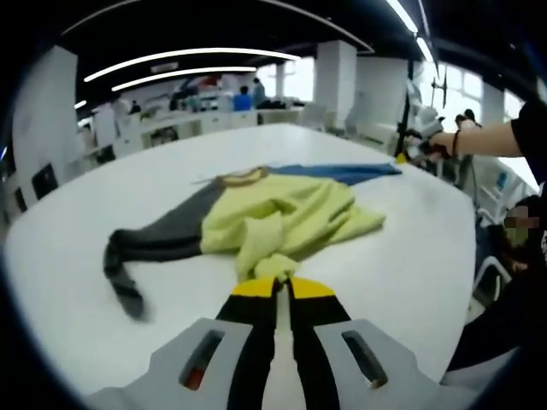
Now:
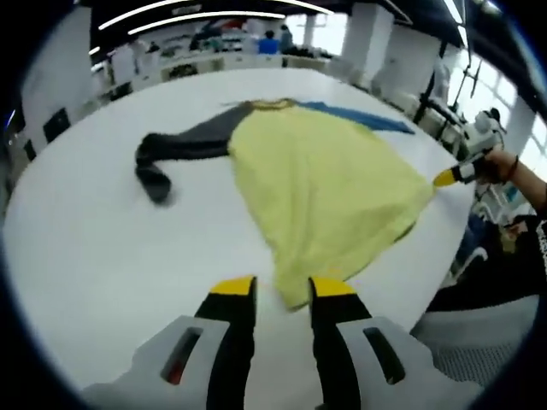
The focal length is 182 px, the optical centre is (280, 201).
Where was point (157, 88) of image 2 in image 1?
[132, 159]
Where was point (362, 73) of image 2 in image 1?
[336, 115]
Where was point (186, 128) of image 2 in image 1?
[155, 218]
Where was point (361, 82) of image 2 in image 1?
[335, 124]
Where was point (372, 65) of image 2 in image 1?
[343, 104]
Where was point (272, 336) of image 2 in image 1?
out of view
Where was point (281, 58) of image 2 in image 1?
[256, 114]
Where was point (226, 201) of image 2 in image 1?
hidden
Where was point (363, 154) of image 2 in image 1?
[352, 223]
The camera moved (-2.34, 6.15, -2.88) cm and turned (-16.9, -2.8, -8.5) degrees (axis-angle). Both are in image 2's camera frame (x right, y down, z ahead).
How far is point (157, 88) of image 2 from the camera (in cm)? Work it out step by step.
In image 1: (132, 159)
Lens distortion: too large to triangulate
Depth ≈ 59.0 cm
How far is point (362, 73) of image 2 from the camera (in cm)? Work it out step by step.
In image 1: (336, 115)
Lens distortion: too large to triangulate
Depth ≈ 292.1 cm
